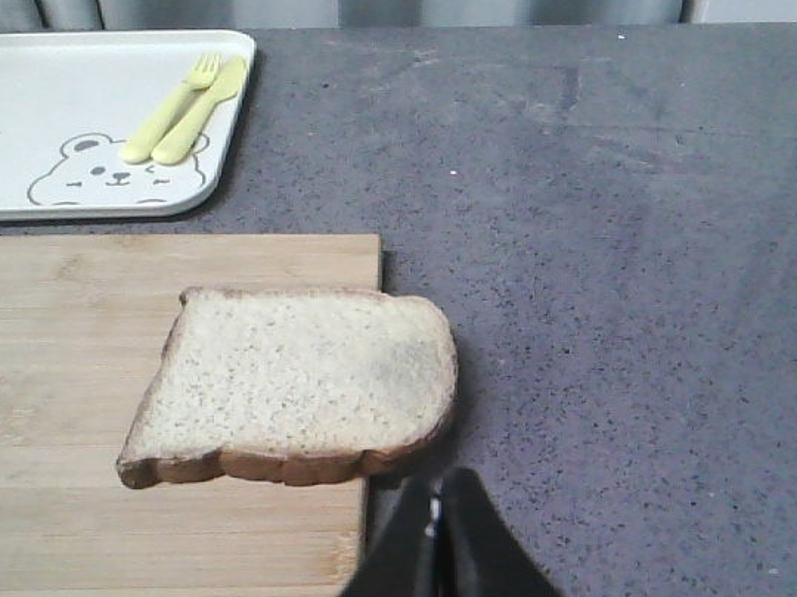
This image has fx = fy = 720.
Would you say the claw sits to the left of the bread?
(a) Yes
(b) No
b
Which horizontal side of the robot's hand does the wooden cutting board at (86, 565) occupy in the photo?
(a) left
(b) right
a
In image coordinates, must the wooden cutting board at (86, 565) move up or down to reach the bread?
(a) up
(b) down
a
